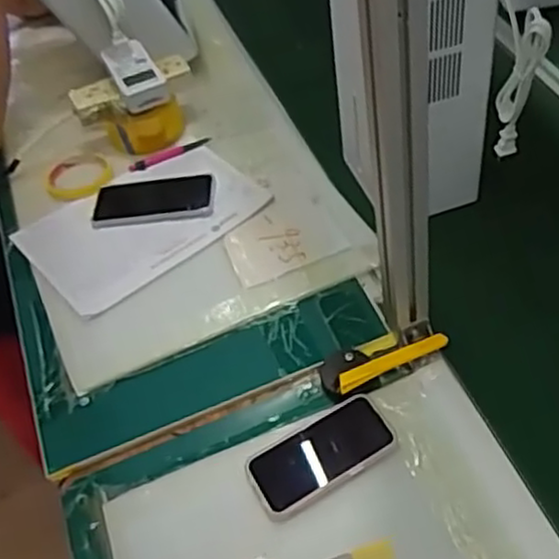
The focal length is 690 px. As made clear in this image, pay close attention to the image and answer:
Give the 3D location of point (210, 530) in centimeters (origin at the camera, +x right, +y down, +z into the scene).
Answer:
(-6.5, 24.8, 69.4)

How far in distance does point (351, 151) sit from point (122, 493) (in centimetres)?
54.4

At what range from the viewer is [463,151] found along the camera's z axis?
0.874m

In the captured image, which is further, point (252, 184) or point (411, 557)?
point (252, 184)

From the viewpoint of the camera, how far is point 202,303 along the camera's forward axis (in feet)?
2.940

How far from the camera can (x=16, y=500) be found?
5.332 feet

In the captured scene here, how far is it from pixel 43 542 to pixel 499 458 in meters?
1.221

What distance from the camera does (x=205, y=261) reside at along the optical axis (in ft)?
3.095

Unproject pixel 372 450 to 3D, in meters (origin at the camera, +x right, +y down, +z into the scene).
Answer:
(0.097, 0.178, 0.707)

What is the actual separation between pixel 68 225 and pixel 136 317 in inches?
8.26

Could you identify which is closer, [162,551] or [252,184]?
[162,551]

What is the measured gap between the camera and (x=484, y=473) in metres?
0.661

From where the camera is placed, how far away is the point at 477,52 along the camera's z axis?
784 millimetres

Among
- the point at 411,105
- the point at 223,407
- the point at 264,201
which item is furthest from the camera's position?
the point at 264,201

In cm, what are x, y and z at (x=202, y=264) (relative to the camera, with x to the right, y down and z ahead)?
(-9.3, -1.6, 94.0)

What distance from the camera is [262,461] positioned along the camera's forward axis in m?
0.725

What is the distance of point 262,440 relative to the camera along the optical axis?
0.745 meters

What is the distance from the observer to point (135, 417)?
2.648 ft

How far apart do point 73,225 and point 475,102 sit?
56.7 cm

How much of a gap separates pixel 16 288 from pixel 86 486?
0.327 m

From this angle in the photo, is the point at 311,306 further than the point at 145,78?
No

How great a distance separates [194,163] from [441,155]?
37.4 centimetres

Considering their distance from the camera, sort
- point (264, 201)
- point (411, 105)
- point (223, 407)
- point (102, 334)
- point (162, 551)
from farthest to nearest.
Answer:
point (264, 201)
point (102, 334)
point (223, 407)
point (162, 551)
point (411, 105)
